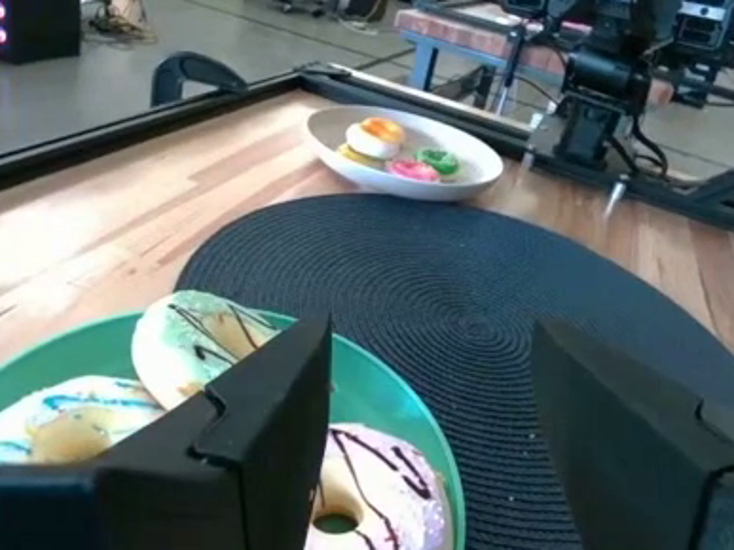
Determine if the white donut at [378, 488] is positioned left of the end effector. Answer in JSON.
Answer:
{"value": true}
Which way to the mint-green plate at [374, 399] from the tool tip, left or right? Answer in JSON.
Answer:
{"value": "left"}
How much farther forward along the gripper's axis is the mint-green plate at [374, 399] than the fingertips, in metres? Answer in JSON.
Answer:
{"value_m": 0.147}
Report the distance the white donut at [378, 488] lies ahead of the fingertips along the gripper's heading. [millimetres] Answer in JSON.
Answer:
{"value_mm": 79}
